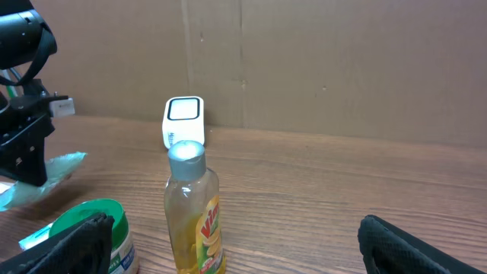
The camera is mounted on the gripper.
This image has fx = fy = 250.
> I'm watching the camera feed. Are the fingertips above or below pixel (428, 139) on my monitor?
below
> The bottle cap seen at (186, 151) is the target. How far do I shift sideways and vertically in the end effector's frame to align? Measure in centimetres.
4.6 to the left, 2.6 down
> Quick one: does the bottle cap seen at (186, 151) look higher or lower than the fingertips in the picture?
higher
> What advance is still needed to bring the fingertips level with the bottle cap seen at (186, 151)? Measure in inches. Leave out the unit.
4.3
